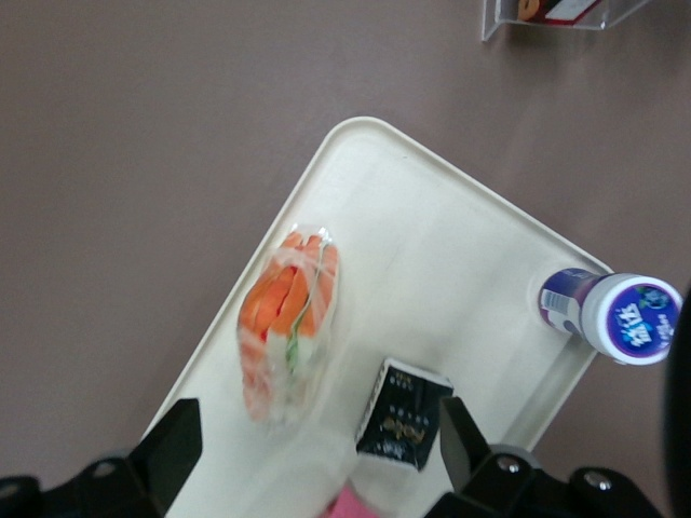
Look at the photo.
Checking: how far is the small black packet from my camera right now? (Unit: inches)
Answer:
12.0
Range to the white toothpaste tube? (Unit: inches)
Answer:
Can't see any white toothpaste tube
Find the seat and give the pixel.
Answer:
No seat in view
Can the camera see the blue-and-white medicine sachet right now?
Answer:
No
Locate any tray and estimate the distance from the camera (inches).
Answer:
(432, 259), 12.8 inches
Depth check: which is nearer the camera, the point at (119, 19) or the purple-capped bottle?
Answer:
purple-capped bottle
